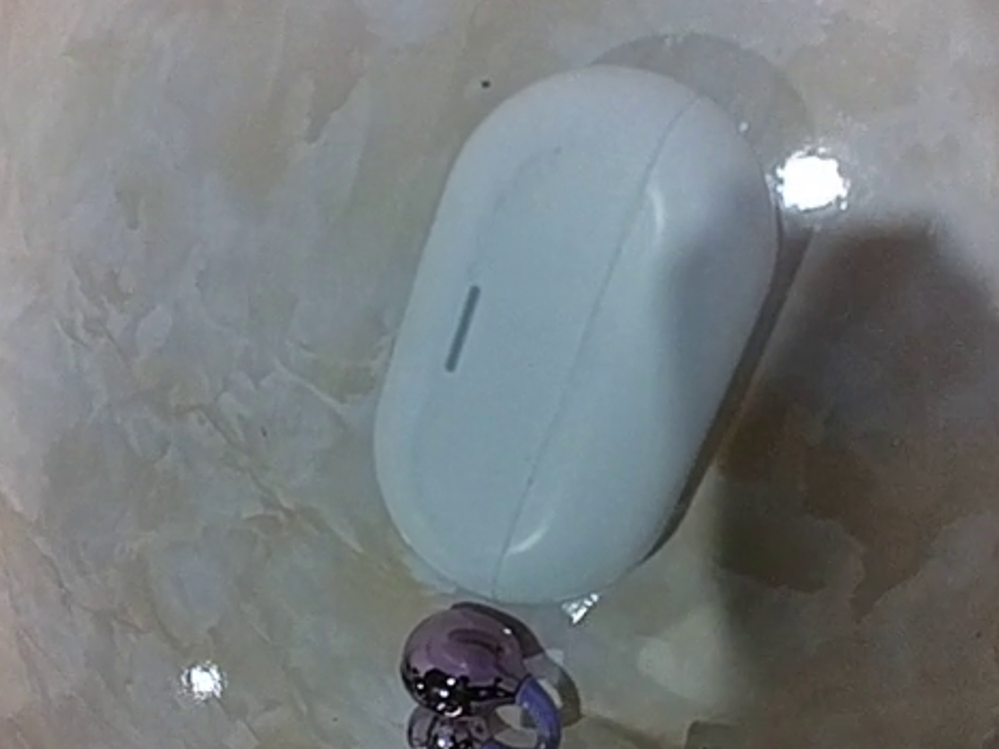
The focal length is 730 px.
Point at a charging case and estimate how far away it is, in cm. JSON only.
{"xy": [593, 283], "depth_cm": 7.2}
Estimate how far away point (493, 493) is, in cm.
8.0
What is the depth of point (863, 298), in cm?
8.5
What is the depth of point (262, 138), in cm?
11.3
